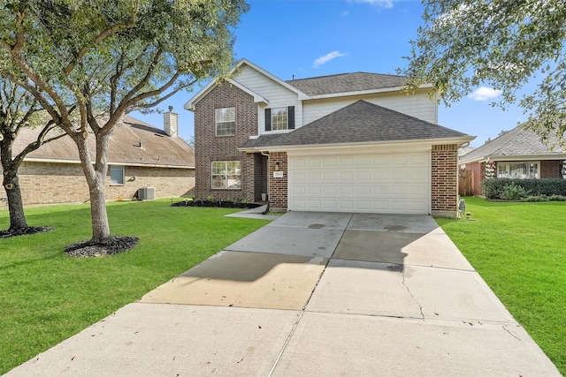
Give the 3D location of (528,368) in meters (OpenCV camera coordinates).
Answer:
(2.09, 1.53, 2.49)

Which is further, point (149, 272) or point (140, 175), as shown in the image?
point (140, 175)

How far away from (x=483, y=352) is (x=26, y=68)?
7558 mm

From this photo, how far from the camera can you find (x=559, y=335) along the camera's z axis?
2975mm

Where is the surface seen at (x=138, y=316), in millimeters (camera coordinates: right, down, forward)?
(-1723, 1528, 3498)

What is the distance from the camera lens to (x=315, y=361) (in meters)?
2.61

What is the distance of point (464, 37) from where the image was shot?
198 inches

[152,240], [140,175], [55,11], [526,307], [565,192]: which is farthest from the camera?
[140,175]

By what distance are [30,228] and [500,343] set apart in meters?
11.0

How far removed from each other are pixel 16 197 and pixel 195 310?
823 cm

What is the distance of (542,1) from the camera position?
169 inches

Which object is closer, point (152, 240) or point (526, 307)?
point (526, 307)

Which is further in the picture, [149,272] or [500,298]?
[149,272]

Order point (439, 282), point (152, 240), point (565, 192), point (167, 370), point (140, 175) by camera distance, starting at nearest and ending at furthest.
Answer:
point (167, 370) < point (439, 282) < point (152, 240) < point (565, 192) < point (140, 175)

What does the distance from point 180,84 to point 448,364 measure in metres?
8.18

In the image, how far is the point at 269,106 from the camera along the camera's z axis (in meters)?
15.4

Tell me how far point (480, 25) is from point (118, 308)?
692 cm

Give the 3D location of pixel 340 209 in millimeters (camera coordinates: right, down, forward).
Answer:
(2138, 796, 11000)

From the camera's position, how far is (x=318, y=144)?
10.6m

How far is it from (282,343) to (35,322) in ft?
9.35

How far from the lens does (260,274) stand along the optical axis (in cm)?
490

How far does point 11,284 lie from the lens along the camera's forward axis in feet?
14.7

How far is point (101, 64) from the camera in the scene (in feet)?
24.1
